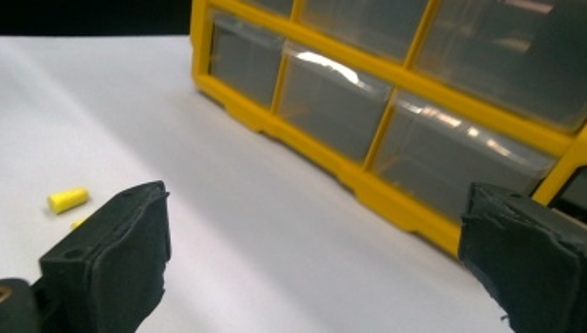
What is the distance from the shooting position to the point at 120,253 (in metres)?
0.067

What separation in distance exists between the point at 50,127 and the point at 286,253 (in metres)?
0.244

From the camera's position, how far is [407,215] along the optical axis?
0.299m

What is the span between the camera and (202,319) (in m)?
0.195

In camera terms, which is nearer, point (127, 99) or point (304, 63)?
point (304, 63)

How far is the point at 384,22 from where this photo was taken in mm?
283

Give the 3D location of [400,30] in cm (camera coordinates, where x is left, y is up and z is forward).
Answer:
(-8.2, 10.4, 27.7)

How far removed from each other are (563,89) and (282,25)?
228mm

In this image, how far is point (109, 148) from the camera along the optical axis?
0.310m

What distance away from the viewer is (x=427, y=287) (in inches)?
10.10

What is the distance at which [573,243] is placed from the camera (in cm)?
6.7

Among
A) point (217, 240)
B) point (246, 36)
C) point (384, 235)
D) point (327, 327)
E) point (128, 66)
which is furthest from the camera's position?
point (128, 66)

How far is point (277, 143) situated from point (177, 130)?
10.5cm

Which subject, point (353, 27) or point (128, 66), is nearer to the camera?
point (353, 27)

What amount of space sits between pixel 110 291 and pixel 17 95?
38.4cm

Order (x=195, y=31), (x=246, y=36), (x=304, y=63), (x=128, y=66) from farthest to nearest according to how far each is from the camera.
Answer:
(x=128, y=66)
(x=195, y=31)
(x=246, y=36)
(x=304, y=63)

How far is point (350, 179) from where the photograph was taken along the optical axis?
0.329 m

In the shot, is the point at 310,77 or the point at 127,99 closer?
the point at 310,77

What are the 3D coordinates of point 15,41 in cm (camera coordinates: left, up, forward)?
(35.7, 16.0, 44.8)

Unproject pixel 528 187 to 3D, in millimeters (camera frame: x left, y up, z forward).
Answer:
(-158, -14, 243)

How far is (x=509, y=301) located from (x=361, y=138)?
0.247 meters

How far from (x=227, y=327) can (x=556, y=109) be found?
9.39 inches

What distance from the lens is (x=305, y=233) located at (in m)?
0.276
